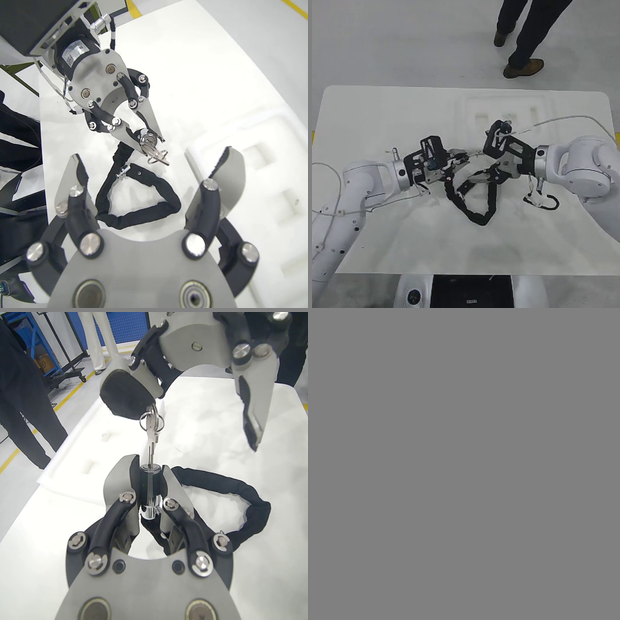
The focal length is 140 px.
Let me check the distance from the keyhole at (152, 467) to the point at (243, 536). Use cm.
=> 19.1
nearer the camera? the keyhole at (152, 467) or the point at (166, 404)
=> keyhole at (152, 467)
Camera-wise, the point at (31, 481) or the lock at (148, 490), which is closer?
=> lock at (148, 490)
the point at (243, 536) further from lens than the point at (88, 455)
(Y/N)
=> N
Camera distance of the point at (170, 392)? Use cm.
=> 46.5
